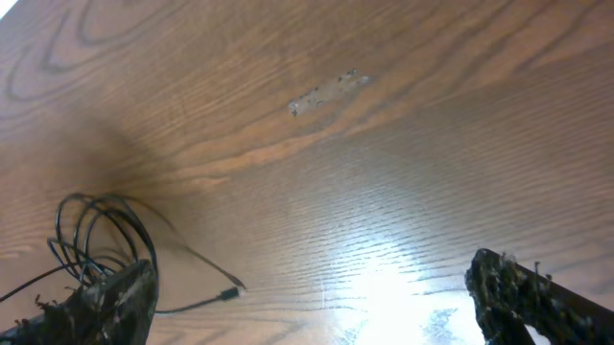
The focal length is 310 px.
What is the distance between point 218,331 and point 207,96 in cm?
29.8

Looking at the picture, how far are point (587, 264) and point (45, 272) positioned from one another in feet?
2.462

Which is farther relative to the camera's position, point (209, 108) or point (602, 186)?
point (209, 108)

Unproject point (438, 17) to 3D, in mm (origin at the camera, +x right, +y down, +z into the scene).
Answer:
(108, -123, 247)

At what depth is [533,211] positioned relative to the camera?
244 mm

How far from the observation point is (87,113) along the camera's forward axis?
16.94 inches

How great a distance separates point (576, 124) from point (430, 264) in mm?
157

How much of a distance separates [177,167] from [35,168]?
0.306 m

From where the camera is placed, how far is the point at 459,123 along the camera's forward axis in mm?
254

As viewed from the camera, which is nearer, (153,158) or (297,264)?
(297,264)

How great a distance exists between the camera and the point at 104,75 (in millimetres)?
405

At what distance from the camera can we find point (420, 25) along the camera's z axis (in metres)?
0.253

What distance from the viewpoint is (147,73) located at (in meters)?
0.375

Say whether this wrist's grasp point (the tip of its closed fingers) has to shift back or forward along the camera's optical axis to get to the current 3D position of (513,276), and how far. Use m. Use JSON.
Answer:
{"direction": "back", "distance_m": 0.020}

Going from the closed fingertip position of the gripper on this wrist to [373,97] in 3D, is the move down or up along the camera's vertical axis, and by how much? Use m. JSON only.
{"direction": "up", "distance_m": 0.101}

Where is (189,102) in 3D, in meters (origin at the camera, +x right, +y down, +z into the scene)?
(-0.132, -0.079, 0.358)

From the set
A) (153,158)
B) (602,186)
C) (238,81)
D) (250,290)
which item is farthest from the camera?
(153,158)

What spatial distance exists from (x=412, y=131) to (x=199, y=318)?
36.0 centimetres

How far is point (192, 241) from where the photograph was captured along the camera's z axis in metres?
0.394

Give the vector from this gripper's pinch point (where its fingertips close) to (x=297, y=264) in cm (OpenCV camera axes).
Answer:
(-0.7, 6.6, 24.3)

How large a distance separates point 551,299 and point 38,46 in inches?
24.22

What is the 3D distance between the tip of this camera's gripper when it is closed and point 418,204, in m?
0.210

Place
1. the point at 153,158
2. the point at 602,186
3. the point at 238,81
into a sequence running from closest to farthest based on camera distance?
the point at 602,186 < the point at 238,81 < the point at 153,158

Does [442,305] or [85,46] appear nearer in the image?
[442,305]

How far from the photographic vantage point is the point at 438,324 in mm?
290

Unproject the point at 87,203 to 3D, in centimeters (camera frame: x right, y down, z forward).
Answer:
(-32.6, 4.9, 46.5)

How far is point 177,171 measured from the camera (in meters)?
0.384
